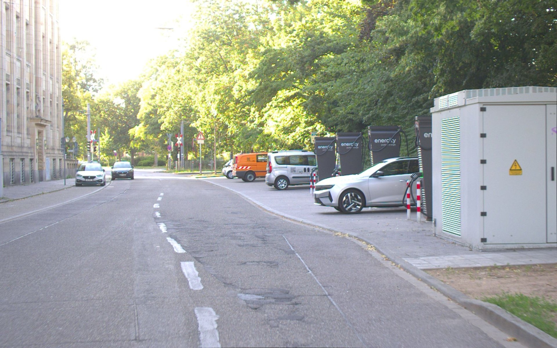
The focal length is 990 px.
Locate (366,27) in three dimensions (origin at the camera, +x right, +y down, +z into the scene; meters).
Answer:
(3.85, -6.08, 42.53)

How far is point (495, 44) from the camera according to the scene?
30557 mm

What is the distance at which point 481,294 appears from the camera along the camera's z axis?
10.8 meters

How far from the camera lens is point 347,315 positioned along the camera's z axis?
372 inches

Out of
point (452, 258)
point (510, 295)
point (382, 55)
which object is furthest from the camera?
point (382, 55)

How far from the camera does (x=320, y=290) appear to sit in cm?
1134

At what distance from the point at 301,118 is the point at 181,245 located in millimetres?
49668

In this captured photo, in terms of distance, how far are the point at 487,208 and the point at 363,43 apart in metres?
27.3

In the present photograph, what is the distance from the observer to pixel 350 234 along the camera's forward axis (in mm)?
19891

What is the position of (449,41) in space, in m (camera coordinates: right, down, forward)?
(4.94, -3.66, 28.42)

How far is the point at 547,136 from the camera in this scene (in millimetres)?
15093

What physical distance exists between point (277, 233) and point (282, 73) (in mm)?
39879

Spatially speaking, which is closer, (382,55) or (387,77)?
(387,77)

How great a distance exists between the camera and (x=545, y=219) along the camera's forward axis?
49.5ft

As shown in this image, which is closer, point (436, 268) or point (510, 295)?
point (510, 295)

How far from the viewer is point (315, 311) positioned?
9.77 metres

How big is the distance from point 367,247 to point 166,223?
23.8 ft

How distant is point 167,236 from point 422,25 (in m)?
13.1

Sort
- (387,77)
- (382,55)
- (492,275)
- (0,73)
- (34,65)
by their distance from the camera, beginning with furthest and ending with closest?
(34,65) → (0,73) → (382,55) → (387,77) → (492,275)

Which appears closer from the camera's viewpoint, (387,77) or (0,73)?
(387,77)

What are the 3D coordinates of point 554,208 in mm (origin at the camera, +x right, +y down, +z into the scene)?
(4222, 573, 15121)

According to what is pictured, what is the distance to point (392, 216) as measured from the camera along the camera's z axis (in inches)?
962

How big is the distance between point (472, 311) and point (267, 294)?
7.78ft
